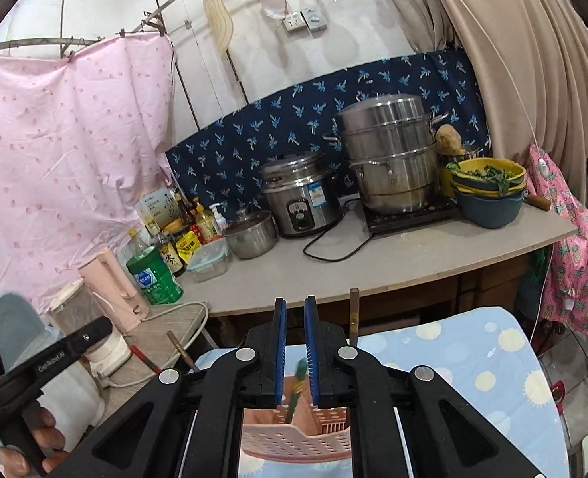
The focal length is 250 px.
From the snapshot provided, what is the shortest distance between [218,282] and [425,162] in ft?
2.33

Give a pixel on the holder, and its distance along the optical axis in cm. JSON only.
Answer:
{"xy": [296, 441], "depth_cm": 20.4}

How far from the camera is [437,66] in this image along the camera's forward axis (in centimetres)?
66.5

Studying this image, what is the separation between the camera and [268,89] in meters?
0.96

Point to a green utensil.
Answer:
(297, 383)

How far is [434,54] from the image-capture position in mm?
655

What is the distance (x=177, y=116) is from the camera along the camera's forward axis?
1067 millimetres

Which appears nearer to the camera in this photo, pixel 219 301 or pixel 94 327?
pixel 94 327

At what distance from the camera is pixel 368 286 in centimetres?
50.5

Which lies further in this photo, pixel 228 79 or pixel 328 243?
pixel 228 79

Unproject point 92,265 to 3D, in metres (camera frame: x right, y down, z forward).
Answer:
(-0.552, 0.068, 0.510)

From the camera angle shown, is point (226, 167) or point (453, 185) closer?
point (453, 185)

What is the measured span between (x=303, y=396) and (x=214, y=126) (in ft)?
3.47

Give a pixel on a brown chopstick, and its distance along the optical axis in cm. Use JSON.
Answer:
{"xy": [354, 316], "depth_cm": 19.6}

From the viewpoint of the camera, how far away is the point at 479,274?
22.05 inches

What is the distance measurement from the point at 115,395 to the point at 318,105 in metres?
1.11

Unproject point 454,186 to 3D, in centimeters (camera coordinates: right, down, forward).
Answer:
(44.4, -14.9, 57.3)

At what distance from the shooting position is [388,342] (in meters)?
0.39

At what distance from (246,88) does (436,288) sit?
109.2 cm

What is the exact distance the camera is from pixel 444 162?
0.68 meters
